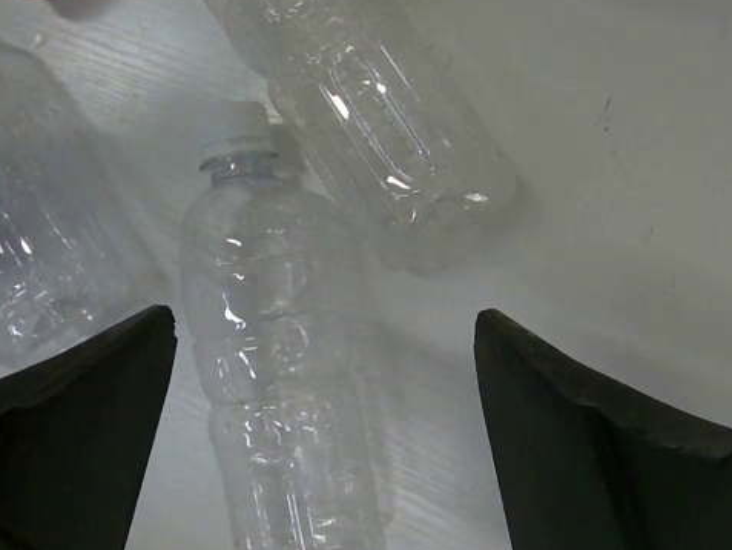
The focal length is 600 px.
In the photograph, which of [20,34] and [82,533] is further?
[20,34]

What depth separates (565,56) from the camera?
0.255m

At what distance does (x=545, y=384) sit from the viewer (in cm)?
10.0

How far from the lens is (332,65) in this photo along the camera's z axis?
0.711ft

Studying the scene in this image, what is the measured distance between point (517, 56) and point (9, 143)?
240 mm

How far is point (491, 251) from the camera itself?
26.6cm

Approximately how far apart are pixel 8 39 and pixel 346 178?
0.582 ft

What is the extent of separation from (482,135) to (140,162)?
0.157m

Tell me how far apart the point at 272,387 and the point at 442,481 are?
0.293 feet

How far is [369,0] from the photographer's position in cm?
23.0

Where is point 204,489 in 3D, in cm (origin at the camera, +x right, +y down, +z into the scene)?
(-7.7, 10.2, 28.9)

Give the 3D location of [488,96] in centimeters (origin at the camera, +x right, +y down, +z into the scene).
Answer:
(5.3, -7.8, 25.9)

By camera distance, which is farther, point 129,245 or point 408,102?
point 129,245

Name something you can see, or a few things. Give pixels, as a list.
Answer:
- clear white-capped bottle [286,449]

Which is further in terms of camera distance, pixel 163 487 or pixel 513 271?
pixel 163 487

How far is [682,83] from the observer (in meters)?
0.252

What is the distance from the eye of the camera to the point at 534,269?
0.870ft

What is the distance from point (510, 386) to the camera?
12.2 centimetres
